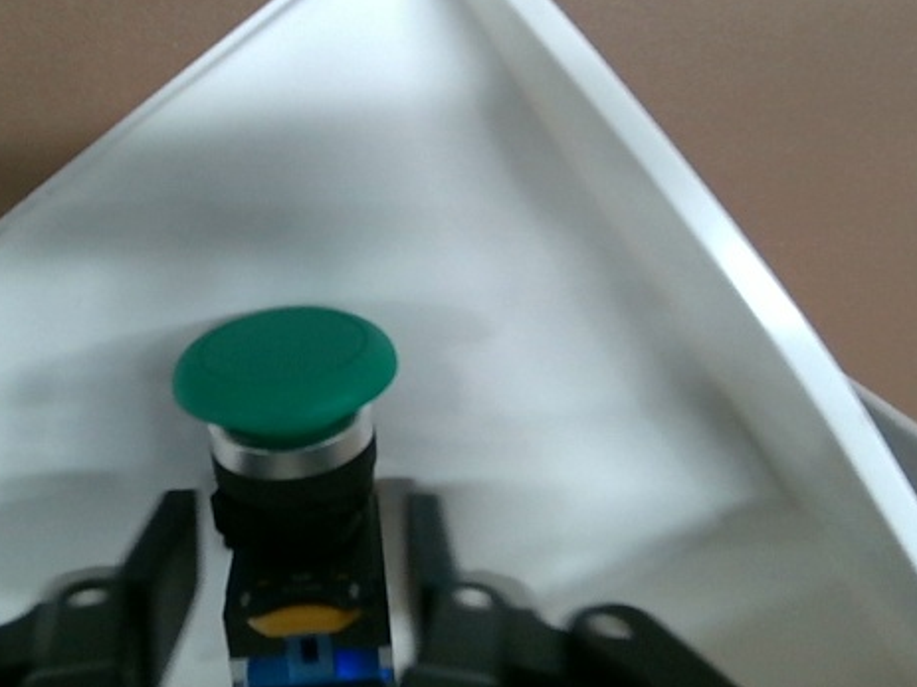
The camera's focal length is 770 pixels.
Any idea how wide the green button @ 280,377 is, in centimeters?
3.9
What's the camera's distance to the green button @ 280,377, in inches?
5.2
